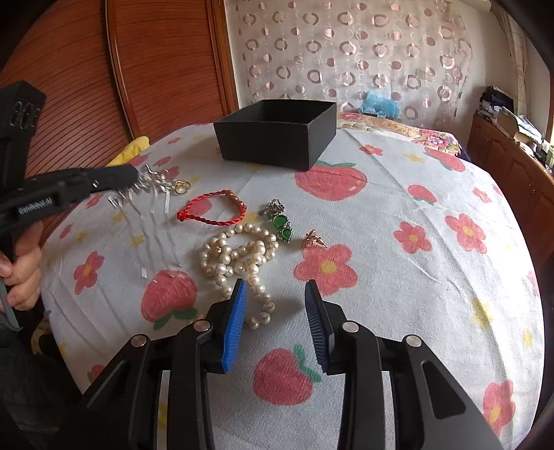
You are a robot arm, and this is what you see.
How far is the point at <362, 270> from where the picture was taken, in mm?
139
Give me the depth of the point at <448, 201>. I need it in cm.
17.9
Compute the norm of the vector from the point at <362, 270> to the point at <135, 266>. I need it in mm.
187
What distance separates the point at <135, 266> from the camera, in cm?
16.0
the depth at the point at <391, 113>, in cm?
148.1
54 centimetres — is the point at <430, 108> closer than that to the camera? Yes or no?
No.
